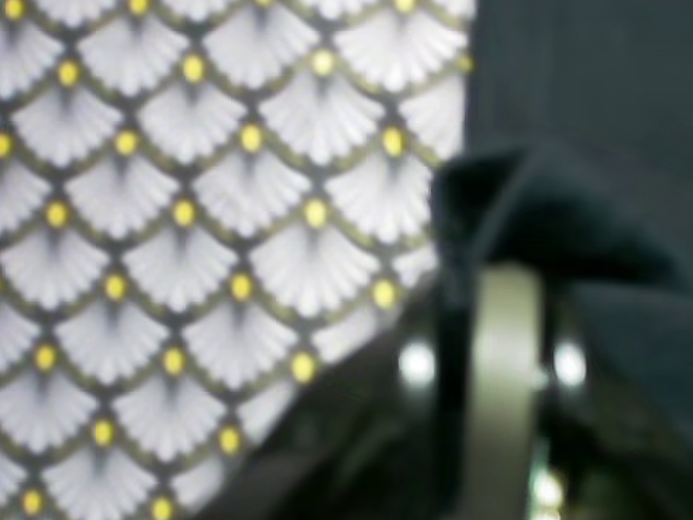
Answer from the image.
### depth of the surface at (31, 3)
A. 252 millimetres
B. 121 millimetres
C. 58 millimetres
A

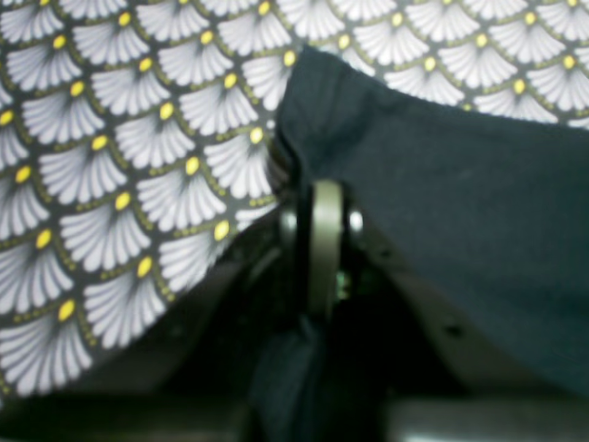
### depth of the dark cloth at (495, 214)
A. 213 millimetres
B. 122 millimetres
B

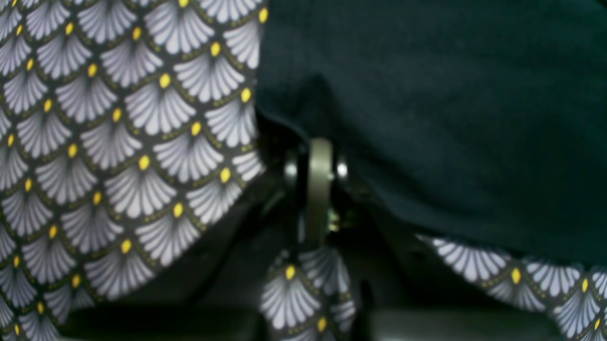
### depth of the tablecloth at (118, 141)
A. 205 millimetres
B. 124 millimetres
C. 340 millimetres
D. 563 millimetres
B

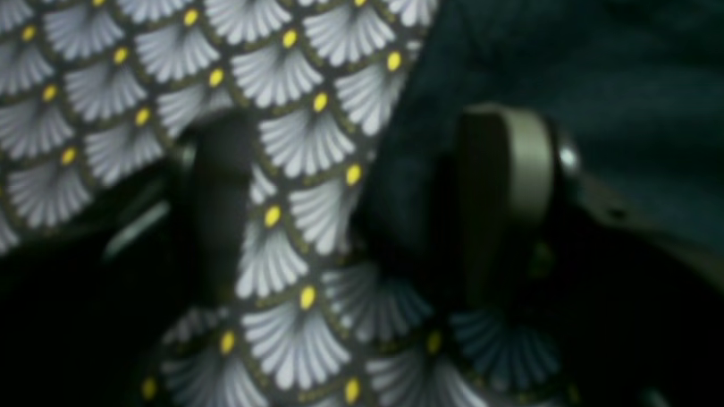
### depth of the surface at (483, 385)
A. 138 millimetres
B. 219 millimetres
A

